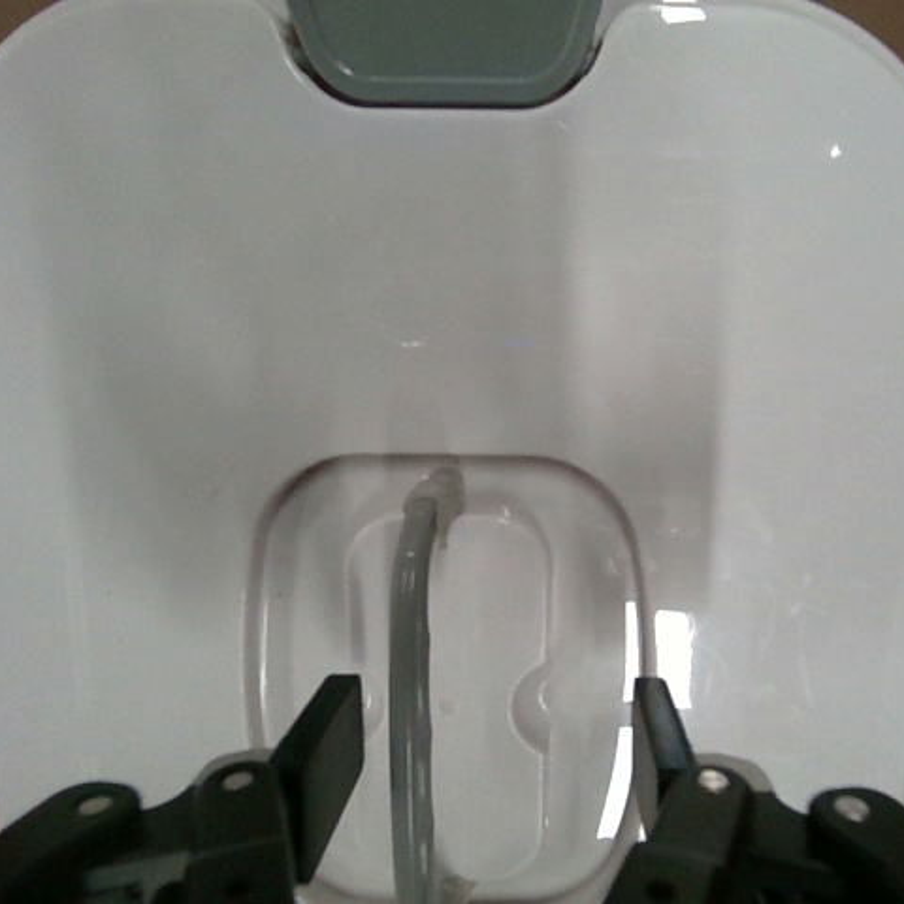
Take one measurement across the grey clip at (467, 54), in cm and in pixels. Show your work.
Actual size ≈ 6.2 cm
Opposite edges: (292, 54), (596, 54)
Size in the image = 596 - 292 = 304 px
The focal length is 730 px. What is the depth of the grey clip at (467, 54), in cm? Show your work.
Distance from the camera = focal length · actual size / size in the image = 730 · 6.2 / 304 = 14.9 cm
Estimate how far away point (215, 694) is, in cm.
17.6
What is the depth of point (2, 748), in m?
0.176
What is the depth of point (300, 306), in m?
0.156
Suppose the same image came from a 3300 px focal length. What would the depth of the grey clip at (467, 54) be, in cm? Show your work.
Distance from the camera = focal length · actual size / size in the image = 3300 · 6.2 / 304 = 67.3 cm
